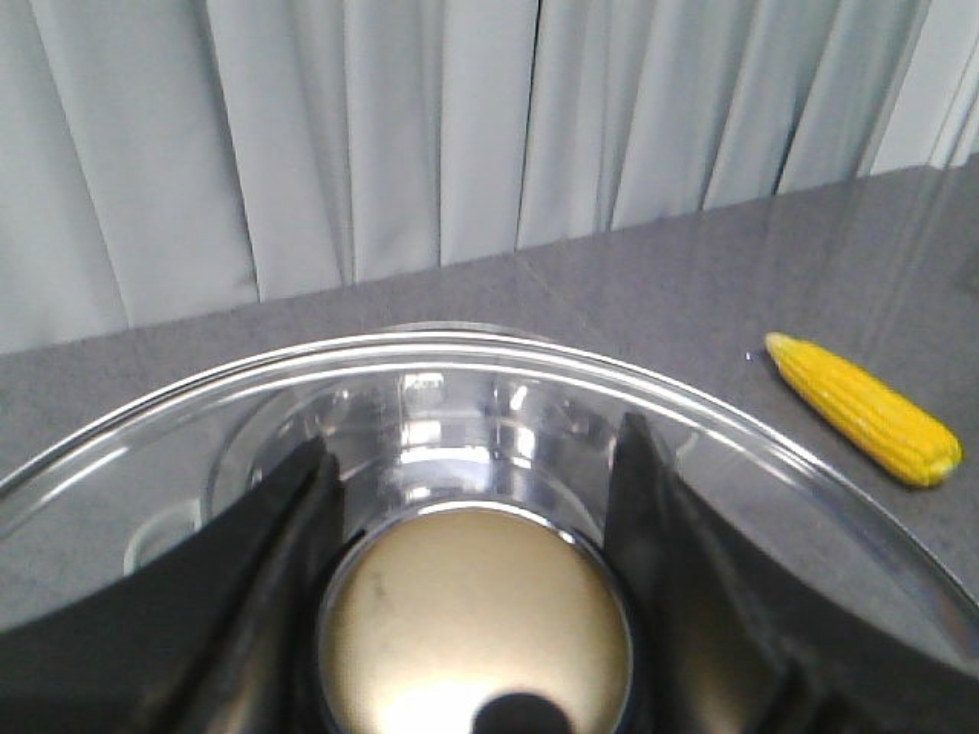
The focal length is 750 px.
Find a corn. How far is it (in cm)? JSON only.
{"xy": [878, 419], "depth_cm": 56.6}
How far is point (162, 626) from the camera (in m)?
0.071
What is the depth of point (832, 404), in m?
0.597
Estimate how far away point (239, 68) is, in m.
0.591
